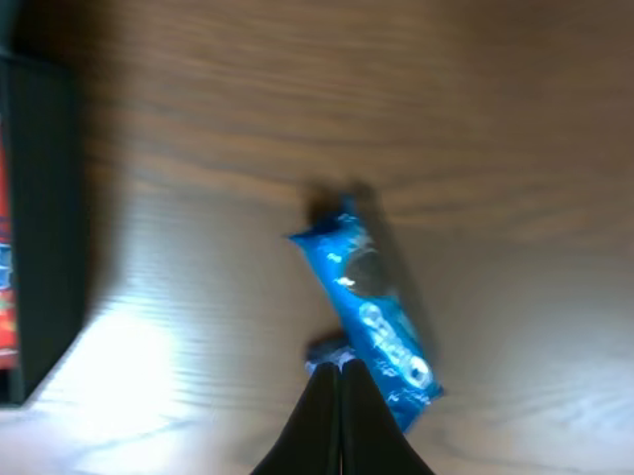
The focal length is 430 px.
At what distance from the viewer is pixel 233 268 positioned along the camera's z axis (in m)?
0.313

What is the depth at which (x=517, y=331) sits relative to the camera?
36.4cm

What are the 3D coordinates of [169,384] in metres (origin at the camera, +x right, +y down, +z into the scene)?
(-0.112, 0.113, 0.332)

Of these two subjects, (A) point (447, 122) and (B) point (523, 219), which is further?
(B) point (523, 219)

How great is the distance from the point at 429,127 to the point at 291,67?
0.106 metres

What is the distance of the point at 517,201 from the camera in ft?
1.080

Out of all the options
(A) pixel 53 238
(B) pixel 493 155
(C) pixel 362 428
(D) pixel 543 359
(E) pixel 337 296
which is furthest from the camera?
(D) pixel 543 359

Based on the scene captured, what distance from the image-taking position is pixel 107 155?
28.1 cm

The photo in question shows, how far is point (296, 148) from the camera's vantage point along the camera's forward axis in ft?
0.969

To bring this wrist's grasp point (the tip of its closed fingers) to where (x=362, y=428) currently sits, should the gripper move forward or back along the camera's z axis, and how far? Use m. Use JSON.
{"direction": "back", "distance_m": 0.031}

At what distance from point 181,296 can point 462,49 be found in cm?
26.5

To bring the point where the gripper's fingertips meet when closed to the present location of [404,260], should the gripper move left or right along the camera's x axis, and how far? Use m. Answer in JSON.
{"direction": "right", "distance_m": 0.065}

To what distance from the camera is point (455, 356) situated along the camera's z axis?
362 millimetres

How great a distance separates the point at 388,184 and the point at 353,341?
0.118m

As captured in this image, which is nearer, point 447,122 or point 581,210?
point 447,122

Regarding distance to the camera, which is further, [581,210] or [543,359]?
[543,359]

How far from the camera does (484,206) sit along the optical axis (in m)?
0.326

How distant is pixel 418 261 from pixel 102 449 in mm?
287

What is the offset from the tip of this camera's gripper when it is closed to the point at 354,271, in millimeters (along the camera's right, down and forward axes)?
(21, -12, 186)

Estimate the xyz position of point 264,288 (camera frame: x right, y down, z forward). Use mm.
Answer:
(-38, 38, 321)

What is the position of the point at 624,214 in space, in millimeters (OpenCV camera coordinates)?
(258, -19, 346)

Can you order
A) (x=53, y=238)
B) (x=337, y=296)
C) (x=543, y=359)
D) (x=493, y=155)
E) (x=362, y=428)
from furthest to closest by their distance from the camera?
1. (x=543, y=359)
2. (x=493, y=155)
3. (x=337, y=296)
4. (x=53, y=238)
5. (x=362, y=428)

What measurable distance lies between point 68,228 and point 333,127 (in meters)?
0.181

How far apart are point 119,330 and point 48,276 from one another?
3.24 inches

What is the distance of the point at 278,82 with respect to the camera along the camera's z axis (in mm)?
282

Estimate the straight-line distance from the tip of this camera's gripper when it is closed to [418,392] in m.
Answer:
0.246

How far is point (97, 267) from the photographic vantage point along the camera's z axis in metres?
0.300
